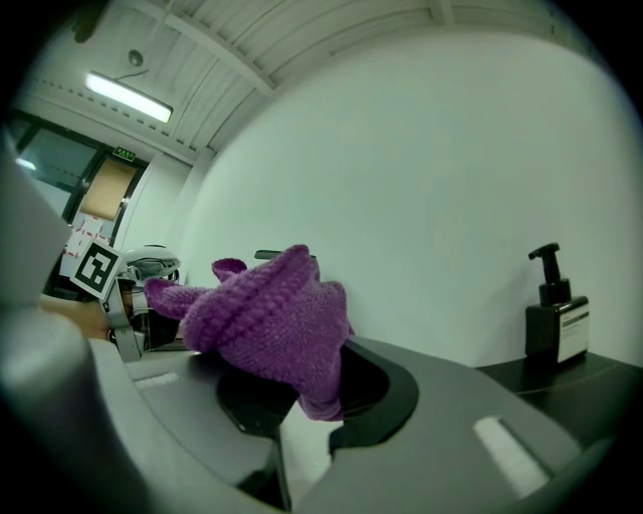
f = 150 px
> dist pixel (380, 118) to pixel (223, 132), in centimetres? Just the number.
231.5
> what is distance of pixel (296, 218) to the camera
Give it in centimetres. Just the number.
36.2
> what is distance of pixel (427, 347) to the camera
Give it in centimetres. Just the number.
16.6
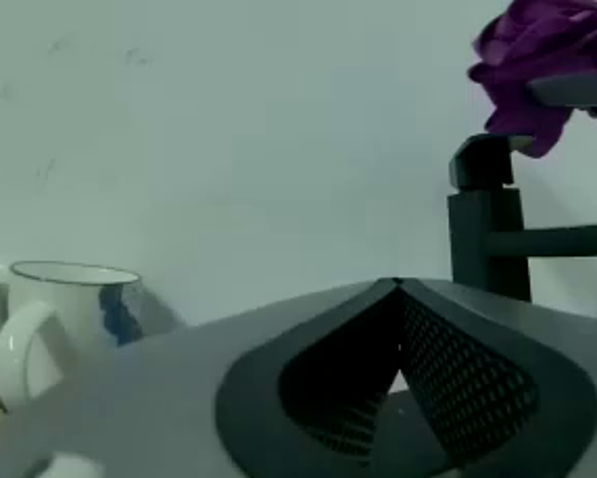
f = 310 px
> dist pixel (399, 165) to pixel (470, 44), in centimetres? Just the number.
17.6
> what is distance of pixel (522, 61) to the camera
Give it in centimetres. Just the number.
14.2
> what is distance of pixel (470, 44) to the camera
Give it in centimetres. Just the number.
26.1
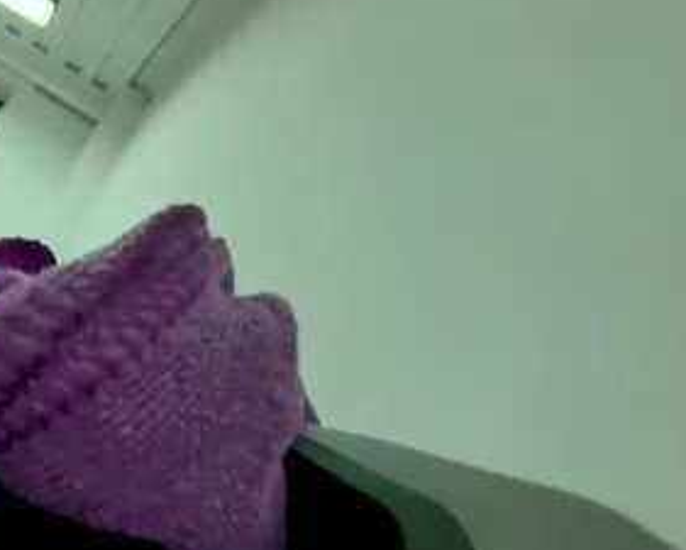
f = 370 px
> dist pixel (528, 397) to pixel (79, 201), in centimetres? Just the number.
229.2
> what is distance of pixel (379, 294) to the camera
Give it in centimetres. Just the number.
39.4
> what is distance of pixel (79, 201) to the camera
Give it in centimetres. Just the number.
176.6
